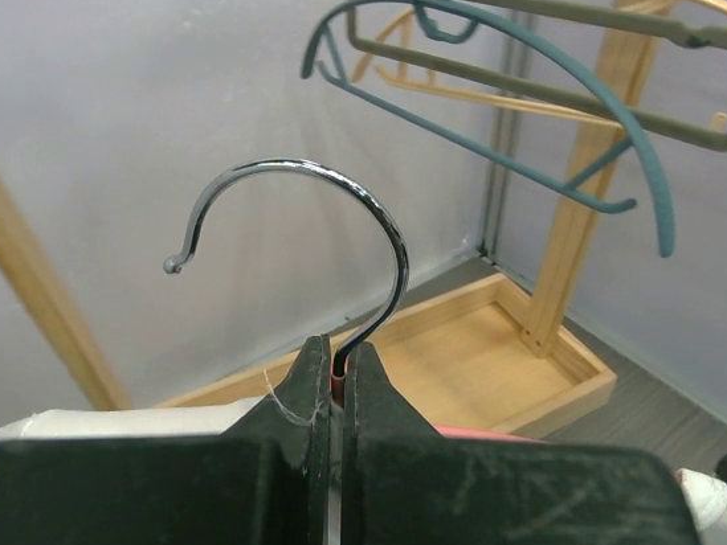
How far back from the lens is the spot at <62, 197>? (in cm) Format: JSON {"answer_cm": 50.4}
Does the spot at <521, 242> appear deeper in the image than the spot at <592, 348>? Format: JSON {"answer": true}
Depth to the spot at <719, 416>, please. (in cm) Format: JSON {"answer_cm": 66.7}
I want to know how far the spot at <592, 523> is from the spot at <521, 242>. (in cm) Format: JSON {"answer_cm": 91.6}
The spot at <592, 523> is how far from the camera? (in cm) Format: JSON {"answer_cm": 3.1}
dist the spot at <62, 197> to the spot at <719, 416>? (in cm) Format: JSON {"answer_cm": 81.3}
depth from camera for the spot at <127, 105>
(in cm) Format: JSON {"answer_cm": 49.9}
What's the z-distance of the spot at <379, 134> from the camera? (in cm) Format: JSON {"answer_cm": 70.4}
